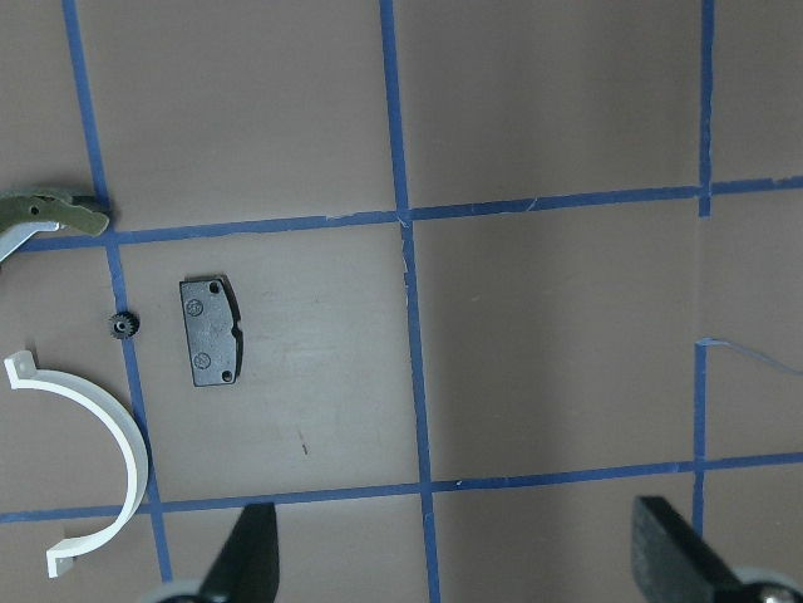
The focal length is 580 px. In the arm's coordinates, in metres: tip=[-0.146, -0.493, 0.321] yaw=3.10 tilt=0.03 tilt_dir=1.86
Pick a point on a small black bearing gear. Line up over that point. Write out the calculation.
Small black bearing gear: pixel (123, 325)
Spot straight below the gripper: (418, 317)
Offset right in the image ≈ -0.245 m
Offset up in the image ≈ -0.001 m
Image right, in the arm's axes = (cos(yaw), sin(yaw)) = (cos(3.10), sin(3.10)) = (-0.999, 0.042)
Image up, in the arm's axes = (-sin(yaw), cos(yaw)) = (-0.042, -0.999)
Move = offset right × image right + offset up × image up = -0.245 × (-0.999, 0.042) + (-0.001) × (-0.042, -0.999) = (0.245, -0.009) m
New position = tip + move = (-0.146, -0.493) + (0.245, -0.009) = (0.099, -0.502) m
Distance to move = √(0.245² + (-0.009)²) = 0.245 m
Lined up before moving (within 0.02 m)? 0.245 ≥ 0.02, so no
